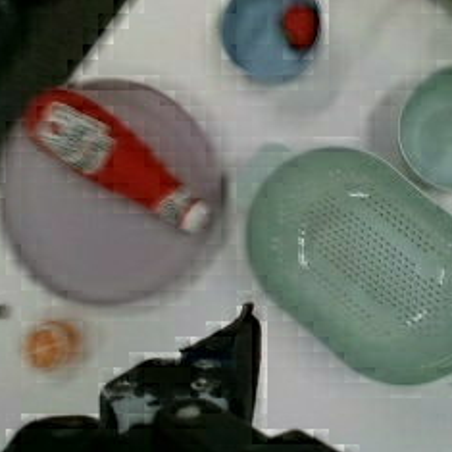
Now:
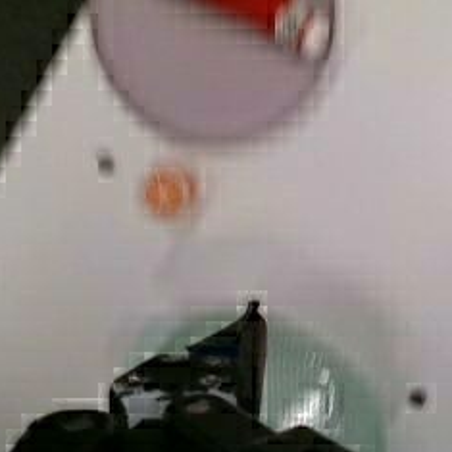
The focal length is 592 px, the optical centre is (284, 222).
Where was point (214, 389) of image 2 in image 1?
on the gripper
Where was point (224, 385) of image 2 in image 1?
on the gripper
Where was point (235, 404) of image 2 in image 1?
on the gripper
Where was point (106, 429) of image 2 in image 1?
on the gripper
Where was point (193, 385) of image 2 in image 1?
on the gripper
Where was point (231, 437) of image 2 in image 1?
on the gripper
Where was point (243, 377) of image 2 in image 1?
on the gripper
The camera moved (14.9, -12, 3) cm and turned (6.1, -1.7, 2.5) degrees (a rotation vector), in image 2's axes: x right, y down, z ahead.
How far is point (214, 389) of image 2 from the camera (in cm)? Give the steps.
Same point in image 1: it moves with the camera, so can't triangulate
Depth ~ 11.2 cm
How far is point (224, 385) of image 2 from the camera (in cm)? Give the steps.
Same point in image 1: it moves with the camera, so can't triangulate
Depth ~ 11.4 cm
